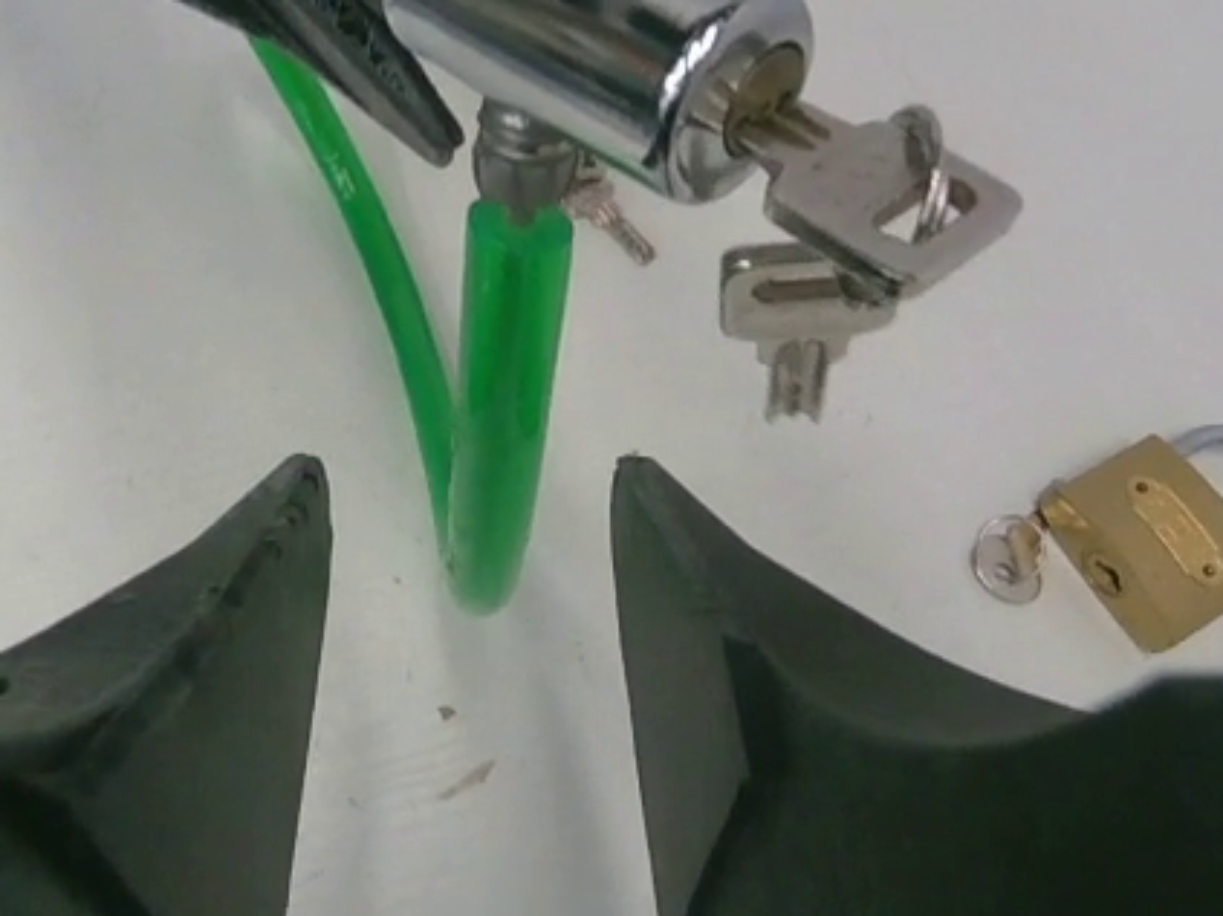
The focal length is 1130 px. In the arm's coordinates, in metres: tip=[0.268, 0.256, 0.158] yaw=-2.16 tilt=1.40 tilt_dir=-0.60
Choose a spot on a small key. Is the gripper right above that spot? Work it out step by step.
Small key: pixel (790, 304)
Going straight down, the gripper lands at: (467, 509)
Offset right in the image ≈ 0.026 m
Offset up in the image ≈ -0.002 m
Image right, in the arm's axes = (cos(yaw), sin(yaw)) = (cos(-2.16), sin(-2.16)) = (-0.556, -0.831)
Image up, in the arm's axes = (-sin(yaw), cos(yaw)) = (0.831, -0.556)
Move = offset right × image right + offset up × image up = 0.026 × (-0.556, -0.831) + (-0.002) × (0.831, -0.556) = (-0.016, -0.020) m
New position = tip + move = (0.268, 0.256) + (-0.016, -0.020) = (0.252, 0.236) m
Length of the move = √((-0.016)² + (-0.020)²) = 0.026 m
Lined up (within 0.02 m)? 0.026 ≥ 0.02, so no
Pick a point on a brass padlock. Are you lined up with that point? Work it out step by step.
Brass padlock: pixel (1146, 527)
Going straight down, the gripper lands at: (467, 509)
Offset right in the image ≈ 0.189 m
Offset up in the image ≈ 0.048 m
Image right, in the arm's axes = (cos(yaw), sin(yaw)) = (cos(-2.16), sin(-2.16)) = (-0.556, -0.831)
Image up, in the arm's axes = (-sin(yaw), cos(yaw)) = (0.831, -0.556)
Move = offset right × image right + offset up × image up = 0.189 × (-0.556, -0.831) + 0.048 × (0.831, -0.556) = (-0.065, -0.184) m
New position = tip + move = (0.268, 0.256) + (-0.065, -0.184) = (0.203, 0.072) m
Length of the move = √((-0.065)² + (-0.184)²) = 0.195 m
Lined up (within 0.02 m)? 0.195 ≥ 0.02, so no
